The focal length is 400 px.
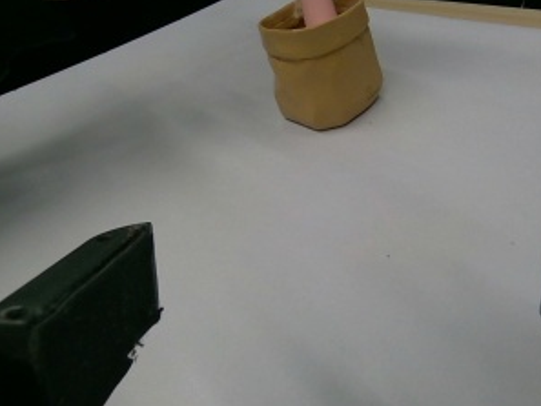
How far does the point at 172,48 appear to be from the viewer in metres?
0.529

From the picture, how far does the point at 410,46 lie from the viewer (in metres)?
0.369

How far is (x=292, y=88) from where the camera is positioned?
282 mm

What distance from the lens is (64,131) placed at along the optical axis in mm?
412

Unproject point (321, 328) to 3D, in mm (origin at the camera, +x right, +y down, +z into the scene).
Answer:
(24, 58, 181)

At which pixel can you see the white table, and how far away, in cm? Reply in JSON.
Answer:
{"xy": [359, 233], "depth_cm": 21.5}

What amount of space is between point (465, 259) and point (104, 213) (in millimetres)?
237

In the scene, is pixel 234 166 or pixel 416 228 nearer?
pixel 416 228

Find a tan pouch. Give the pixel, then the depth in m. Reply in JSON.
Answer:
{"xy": [325, 70], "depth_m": 0.264}

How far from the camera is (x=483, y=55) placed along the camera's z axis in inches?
12.69

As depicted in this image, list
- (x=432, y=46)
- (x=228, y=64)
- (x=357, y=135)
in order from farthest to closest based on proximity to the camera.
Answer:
(x=228, y=64)
(x=432, y=46)
(x=357, y=135)

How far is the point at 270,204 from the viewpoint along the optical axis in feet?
0.828

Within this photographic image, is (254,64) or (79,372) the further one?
(254,64)

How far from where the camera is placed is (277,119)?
1.078ft

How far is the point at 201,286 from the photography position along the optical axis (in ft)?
0.716

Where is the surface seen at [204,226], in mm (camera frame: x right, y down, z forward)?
(-40, 15, 253)

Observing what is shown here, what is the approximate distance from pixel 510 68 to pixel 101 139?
0.360 m

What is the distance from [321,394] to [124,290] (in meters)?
0.112

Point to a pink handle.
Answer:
[317, 2]

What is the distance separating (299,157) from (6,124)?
362 millimetres
